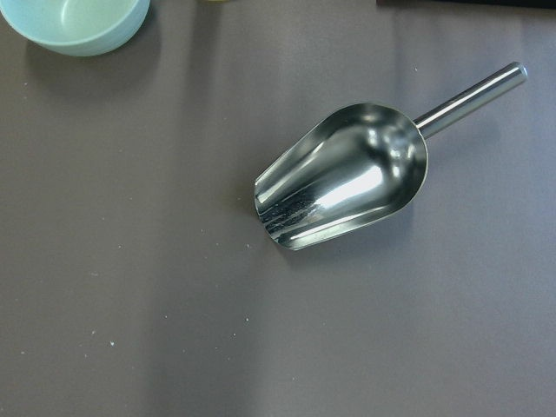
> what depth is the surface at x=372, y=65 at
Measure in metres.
0.373 metres
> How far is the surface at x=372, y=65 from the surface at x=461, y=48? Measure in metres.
0.084 metres
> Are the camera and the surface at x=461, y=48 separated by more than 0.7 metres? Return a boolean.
False
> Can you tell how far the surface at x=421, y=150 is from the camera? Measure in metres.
0.311 metres
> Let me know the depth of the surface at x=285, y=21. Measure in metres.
0.385 metres
